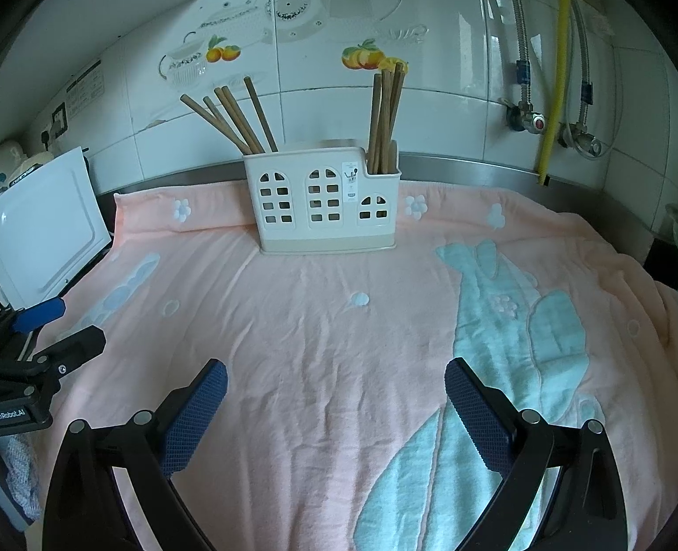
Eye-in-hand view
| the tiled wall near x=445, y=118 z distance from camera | 14 inches |
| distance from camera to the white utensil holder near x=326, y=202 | 13 inches |
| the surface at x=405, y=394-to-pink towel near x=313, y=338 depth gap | 2 inches |
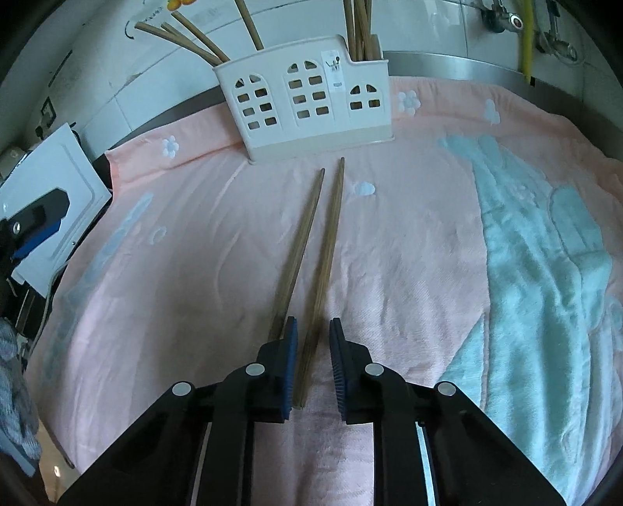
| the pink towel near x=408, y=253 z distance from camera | 6 inches |
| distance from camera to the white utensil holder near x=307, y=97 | 9 inches |
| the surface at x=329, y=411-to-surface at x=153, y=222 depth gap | 6 inches |
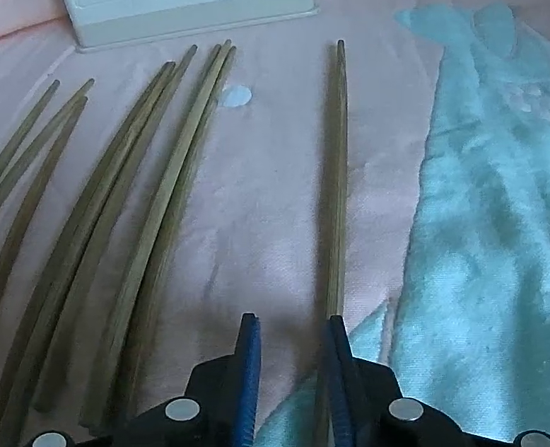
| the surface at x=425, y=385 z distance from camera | 5 inches |
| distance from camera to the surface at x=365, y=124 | 8 inches |
